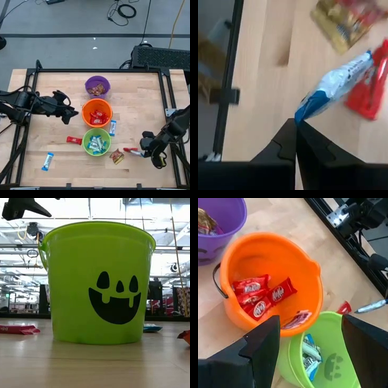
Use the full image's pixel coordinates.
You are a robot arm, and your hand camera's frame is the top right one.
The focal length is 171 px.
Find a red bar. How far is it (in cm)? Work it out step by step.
Location: (375, 85)
Opposite edges: (358, 114), (387, 39)
Size in pixels = √((387 - 358)² + (114 - 39)²) = 80 px
Actual size ≈ 8.0 cm
Depth = focal length · actual size / size in pixels = 171 · 8.0 / 80 = 17.1 cm
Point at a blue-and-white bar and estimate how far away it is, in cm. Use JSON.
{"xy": [338, 85], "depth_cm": 9.7}
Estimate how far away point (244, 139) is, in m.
0.244
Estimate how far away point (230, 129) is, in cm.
25.6
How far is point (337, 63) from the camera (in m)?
0.198
